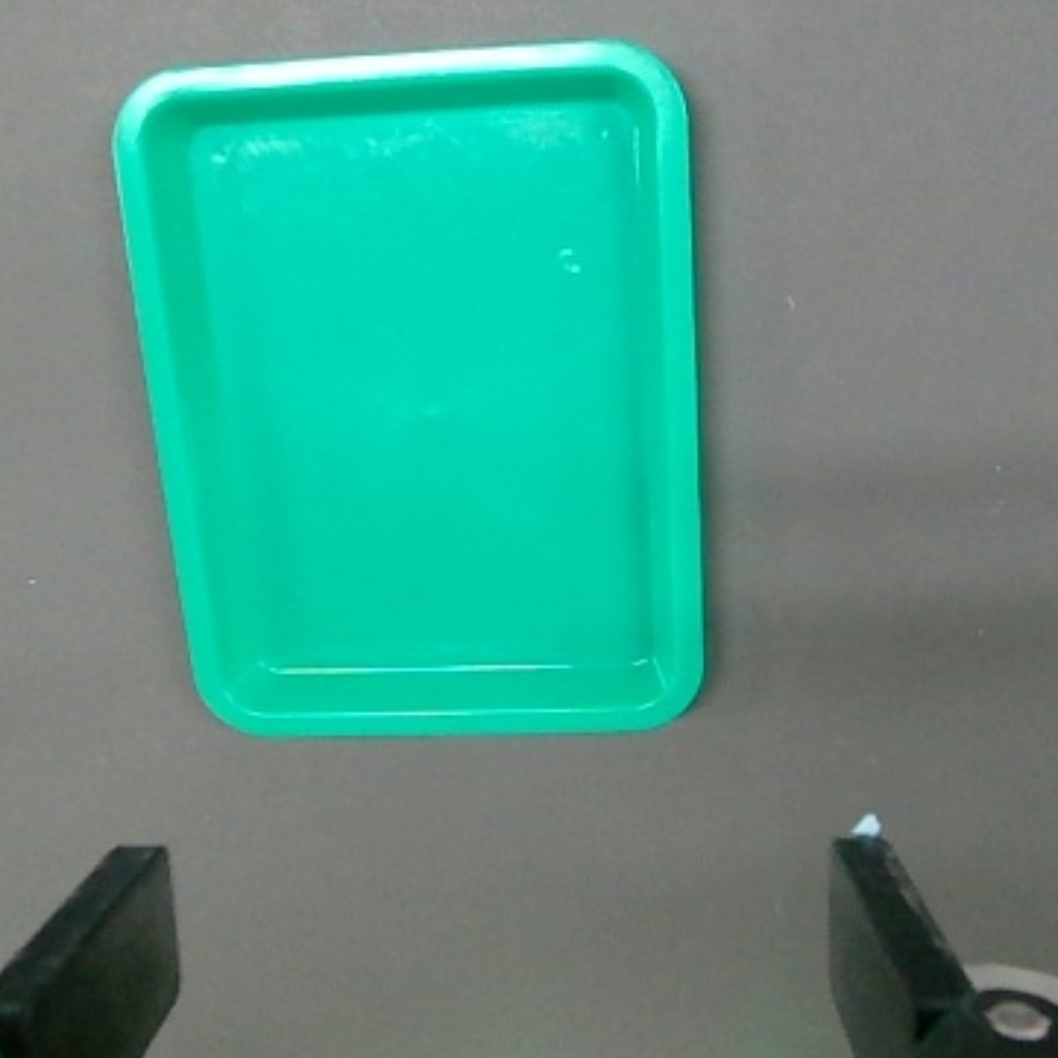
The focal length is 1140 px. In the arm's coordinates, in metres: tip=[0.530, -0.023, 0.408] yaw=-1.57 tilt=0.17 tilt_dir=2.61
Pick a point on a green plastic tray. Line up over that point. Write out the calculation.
Green plastic tray: pixel (414, 259)
Where the gripper would land: (626, 426)
Offset right in the picture ≈ -0.102 m
Offset up in the picture ≈ 0.082 m
Picture right, in the arm's axes = (cos(yaw), sin(yaw)) = (cos(-1.57), sin(-1.57)) = (0.001, -1.000)
Picture up, in the arm's axes = (-sin(yaw), cos(yaw)) = (1.000, 0.001)
Move = offset right × picture right + offset up × picture up = -0.102 × (0.001, -1.000) + 0.082 × (1.000, 0.001) = (0.082, 0.102) m
Goal = tip + move = (0.530, -0.023) + (0.082, 0.102) = (0.612, 0.079) m
Distance to move = √(0.082² + 0.102²) = 0.131 m
Already lined up (within 0.02 m)? 0.131 ≥ 0.02, so no
